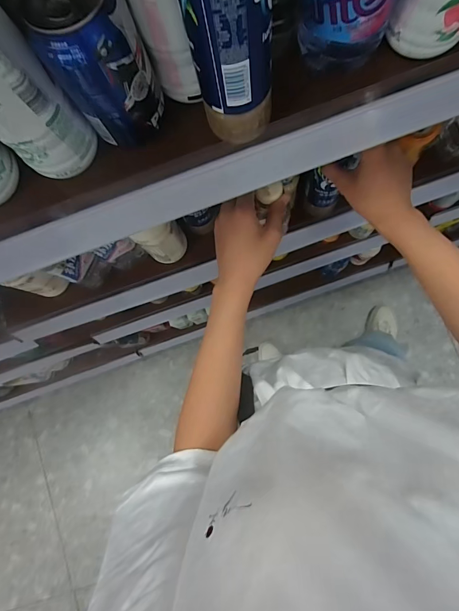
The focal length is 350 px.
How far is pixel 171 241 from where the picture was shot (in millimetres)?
540

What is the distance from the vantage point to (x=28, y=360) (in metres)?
1.066

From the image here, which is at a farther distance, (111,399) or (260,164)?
(111,399)

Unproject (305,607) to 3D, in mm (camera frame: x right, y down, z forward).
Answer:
(36, 142, 164)

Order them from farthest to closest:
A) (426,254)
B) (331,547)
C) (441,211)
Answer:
(441,211), (426,254), (331,547)

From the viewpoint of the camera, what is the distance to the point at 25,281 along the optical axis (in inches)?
20.94

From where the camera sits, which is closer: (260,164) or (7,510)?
(260,164)

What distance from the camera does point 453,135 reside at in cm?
55.0

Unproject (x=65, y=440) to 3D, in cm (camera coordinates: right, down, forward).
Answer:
(-70.1, 58.0, 150.4)

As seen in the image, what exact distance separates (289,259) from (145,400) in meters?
0.928

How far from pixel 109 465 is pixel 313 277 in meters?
1.146

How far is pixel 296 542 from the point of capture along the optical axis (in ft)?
0.620

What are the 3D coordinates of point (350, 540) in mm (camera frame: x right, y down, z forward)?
(62, 122, 181)

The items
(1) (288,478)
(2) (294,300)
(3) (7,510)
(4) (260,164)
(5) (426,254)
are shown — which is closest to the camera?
(1) (288,478)

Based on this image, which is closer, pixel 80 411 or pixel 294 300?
pixel 294 300

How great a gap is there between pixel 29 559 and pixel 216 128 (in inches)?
73.40

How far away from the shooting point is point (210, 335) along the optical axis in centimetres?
39.6

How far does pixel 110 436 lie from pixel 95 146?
1.430 m

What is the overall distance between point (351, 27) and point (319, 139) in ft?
0.266

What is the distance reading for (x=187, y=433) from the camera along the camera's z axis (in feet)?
1.256

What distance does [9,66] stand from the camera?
8.25 inches

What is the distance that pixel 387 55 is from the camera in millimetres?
299

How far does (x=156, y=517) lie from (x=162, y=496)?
0.022 m
